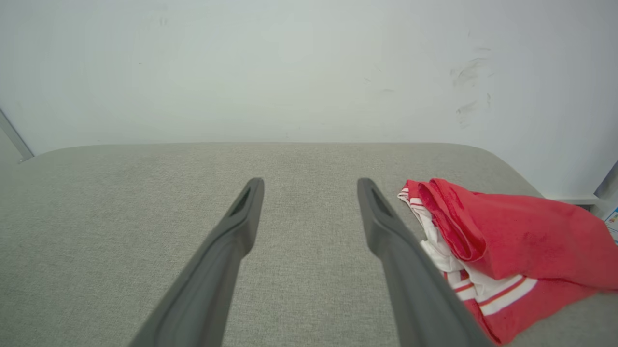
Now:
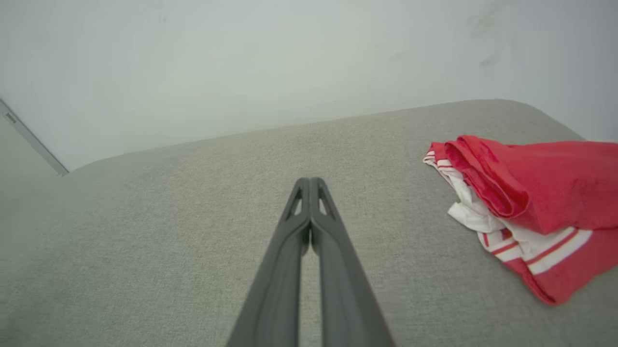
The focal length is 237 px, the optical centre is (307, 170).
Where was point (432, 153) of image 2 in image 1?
[407, 190]
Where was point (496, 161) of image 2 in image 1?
[461, 207]
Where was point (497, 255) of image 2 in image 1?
[455, 294]
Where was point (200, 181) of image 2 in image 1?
[179, 187]
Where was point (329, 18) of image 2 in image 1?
[327, 47]
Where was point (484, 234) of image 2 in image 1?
[445, 273]
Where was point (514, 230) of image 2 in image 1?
[471, 273]
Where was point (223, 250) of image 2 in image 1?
hidden
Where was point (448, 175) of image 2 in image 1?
[418, 213]
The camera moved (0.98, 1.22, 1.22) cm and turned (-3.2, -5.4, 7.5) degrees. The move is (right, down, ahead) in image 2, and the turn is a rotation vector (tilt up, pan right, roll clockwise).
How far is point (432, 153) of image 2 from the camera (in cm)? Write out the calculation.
Match in image 1: (407, 190)
Lens distortion: small
Without the rotation = (407, 190) rotated by (3.2, 5.4, -7.5) degrees = (435, 162)
Disparity in y = 162 - 153 = 9 px, too small to triangulate
Estimated depth ≈ 31.7 cm
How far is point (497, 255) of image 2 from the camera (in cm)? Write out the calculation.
Match in image 1: (455, 294)
Lens distortion: small
Without the rotation = (455, 294) rotated by (3.2, 5.4, -7.5) degrees = (499, 263)
Disparity in y = 263 - 255 = 8 px, too small to triangulate
Estimated depth ≈ 20.1 cm
